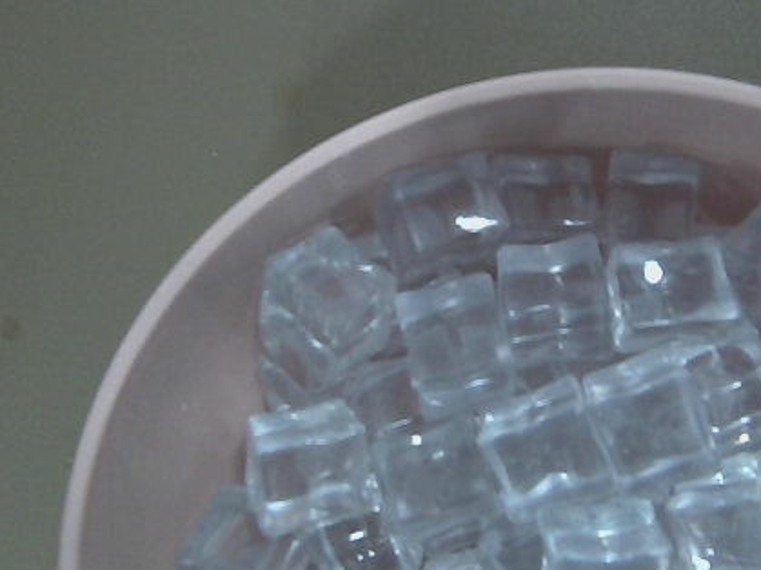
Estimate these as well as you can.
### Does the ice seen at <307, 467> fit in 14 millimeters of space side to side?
no

